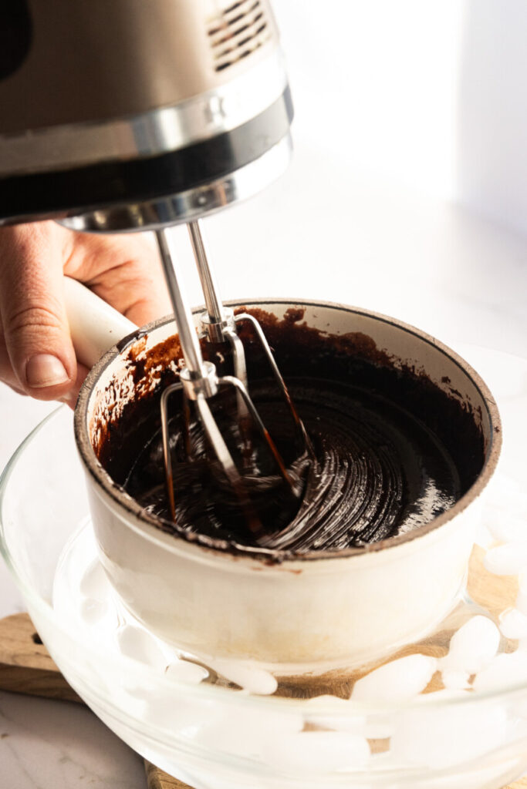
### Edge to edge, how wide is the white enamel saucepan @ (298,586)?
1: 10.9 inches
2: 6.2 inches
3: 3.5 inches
2: 6.2 inches

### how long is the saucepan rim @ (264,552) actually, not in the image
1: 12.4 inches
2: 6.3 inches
2: 6.3 inches

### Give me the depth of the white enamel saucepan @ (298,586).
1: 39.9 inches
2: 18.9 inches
2: 18.9 inches

